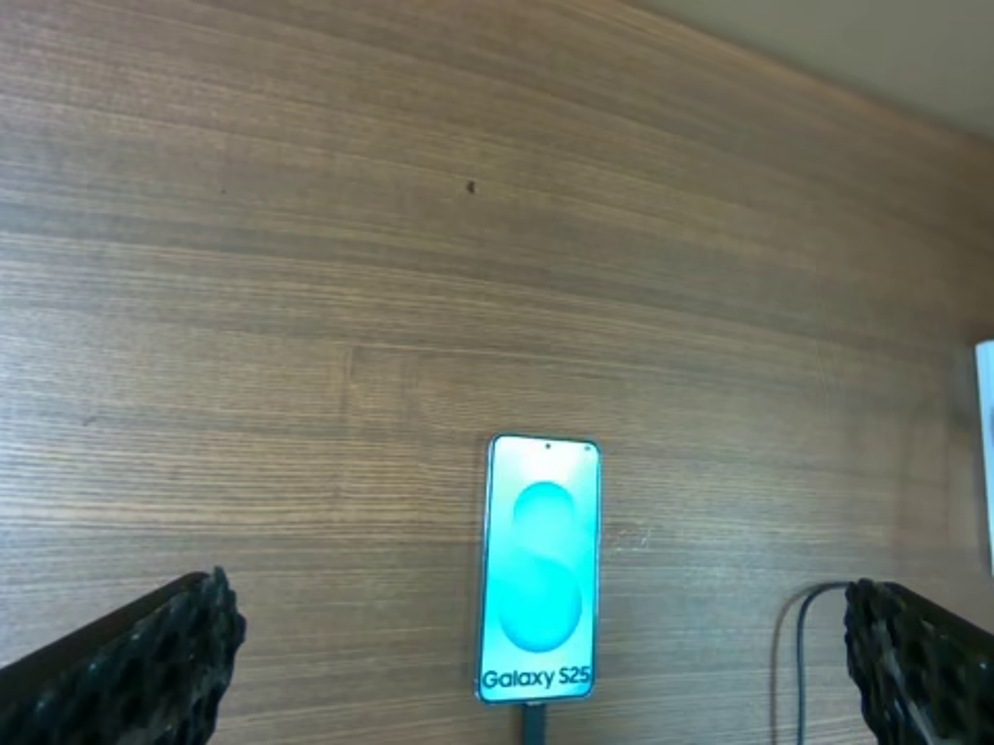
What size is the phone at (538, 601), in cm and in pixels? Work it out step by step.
Actual size: about 14.2 cm
Edge pixels: (535, 700), (545, 439)
Size in pixels = sqrt((545 - 535)^2 + (700 - 439)^2) = 261 px
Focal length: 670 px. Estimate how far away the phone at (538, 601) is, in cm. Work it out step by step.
Depth = focal length * actual size / size in pixels = 670 * 14.2 / 261 = 36.5 cm
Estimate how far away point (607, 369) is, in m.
0.428
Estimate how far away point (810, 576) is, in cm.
46.8
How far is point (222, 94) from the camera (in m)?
0.358
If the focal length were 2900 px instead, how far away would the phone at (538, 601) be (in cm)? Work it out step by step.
Depth = focal length * actual size / size in pixels = 2900 * 14.2 / 261 = 157.8 cm
